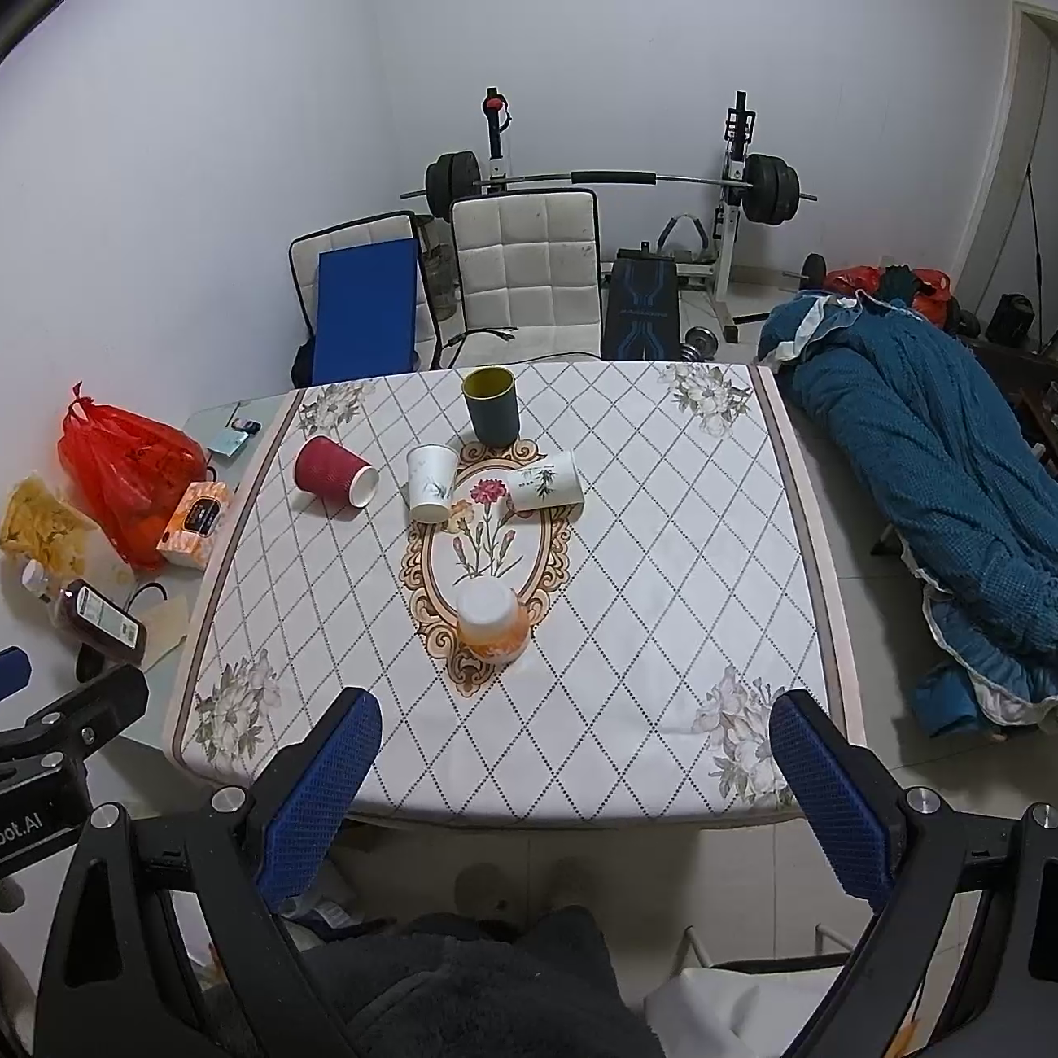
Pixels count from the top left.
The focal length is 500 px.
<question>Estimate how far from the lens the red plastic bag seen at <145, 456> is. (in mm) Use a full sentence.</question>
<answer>Seen from the camera, the red plastic bag seen at <145, 456> lies at a depth of 590 mm.</answer>
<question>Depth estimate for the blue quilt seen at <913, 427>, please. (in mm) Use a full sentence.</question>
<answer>The blue quilt seen at <913, 427> lies at roughly 1188 mm from the camera.</answer>
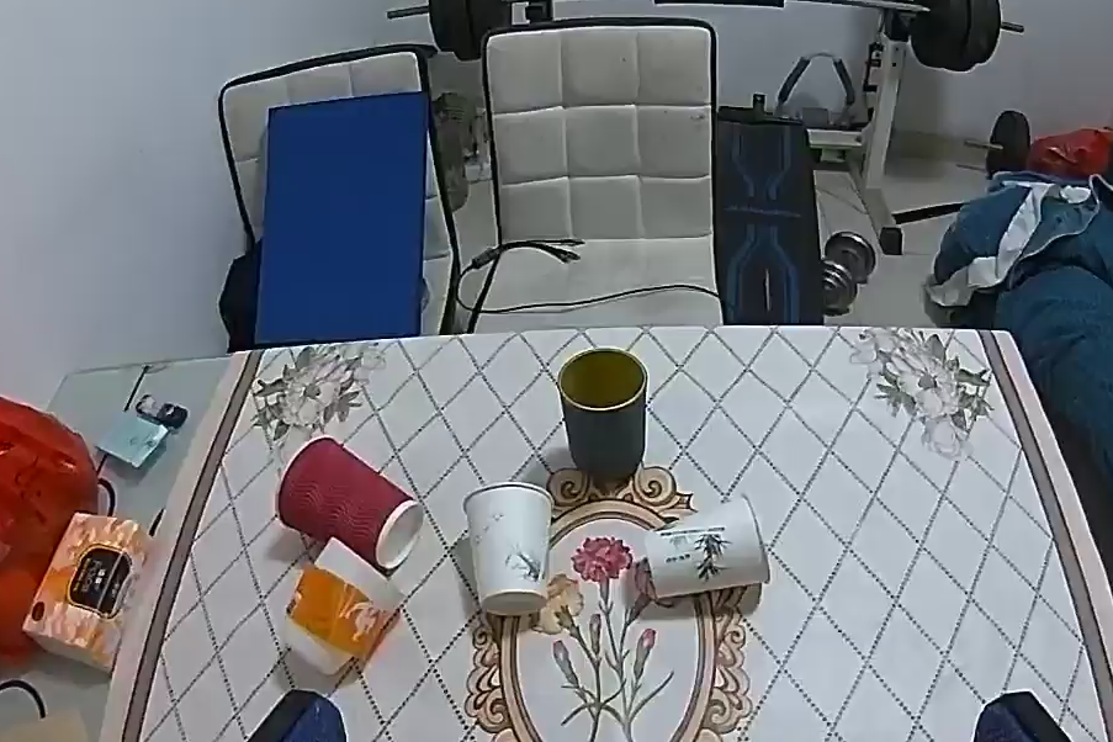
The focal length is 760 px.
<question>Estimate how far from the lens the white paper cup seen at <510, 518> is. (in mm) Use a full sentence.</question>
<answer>Seen from the camera, the white paper cup seen at <510, 518> lies at a depth of 581 mm.</answer>
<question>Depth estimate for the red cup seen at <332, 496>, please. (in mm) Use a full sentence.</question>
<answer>The red cup seen at <332, 496> lies at roughly 582 mm from the camera.</answer>
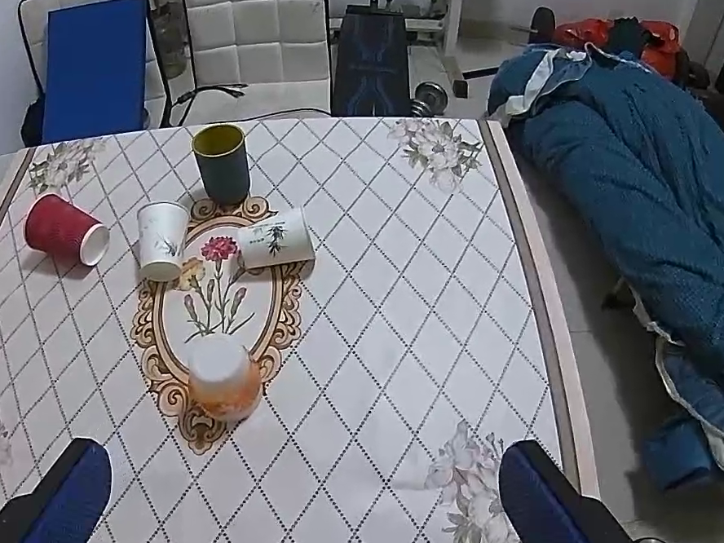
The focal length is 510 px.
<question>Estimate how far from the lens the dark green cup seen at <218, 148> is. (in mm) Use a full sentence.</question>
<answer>Seen from the camera, the dark green cup seen at <218, 148> lies at a depth of 675 mm.</answer>
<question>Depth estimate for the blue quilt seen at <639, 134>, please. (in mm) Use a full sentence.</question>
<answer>The blue quilt seen at <639, 134> lies at roughly 1317 mm from the camera.</answer>
